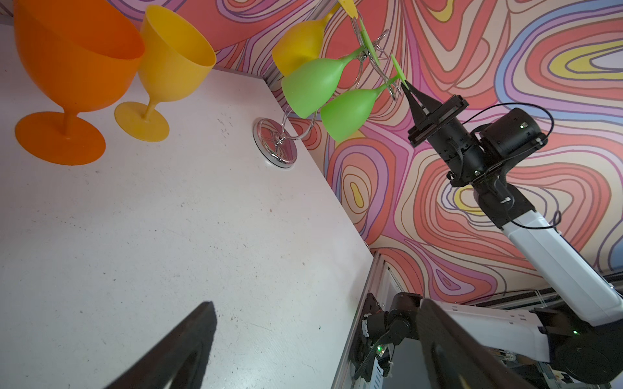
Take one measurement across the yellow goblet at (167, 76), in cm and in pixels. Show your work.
Real span ≈ 18.4 cm
Endpoints: (148, 141), (185, 20)
Span in pixels = √((185 − 148)² + (141 − 20)²) = 127 px
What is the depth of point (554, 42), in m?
0.495
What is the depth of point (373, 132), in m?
0.716
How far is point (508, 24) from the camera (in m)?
0.520
